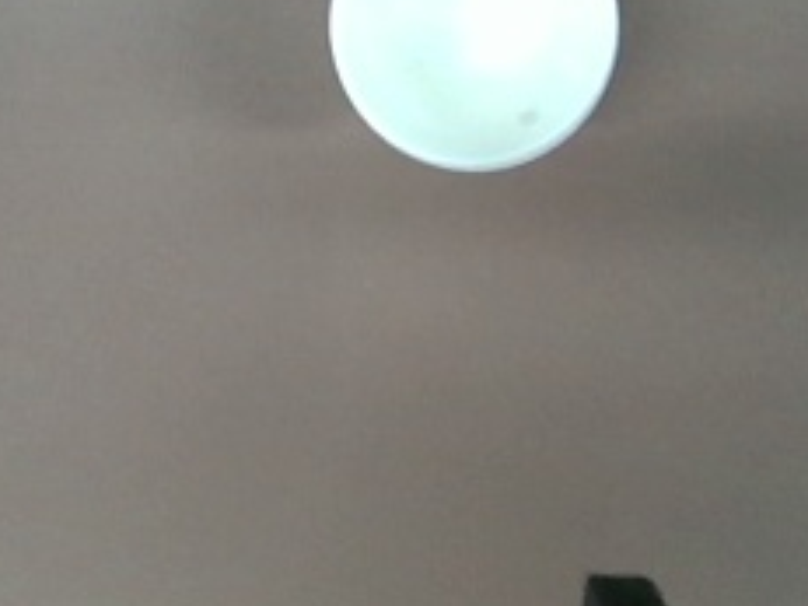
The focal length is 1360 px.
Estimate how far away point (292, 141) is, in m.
0.456
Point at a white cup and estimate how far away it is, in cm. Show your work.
Pixel: (477, 15)
Endpoints: (330, 24), (617, 24)
Span in pixels = 617 - 330 = 287 px
Actual span ≈ 7.7 cm
Depth = focal length · actual span / span in pixels = 1360 · 7.7 / 287 = 36.5 cm
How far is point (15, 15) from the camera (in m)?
0.451
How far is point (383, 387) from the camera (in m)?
0.472
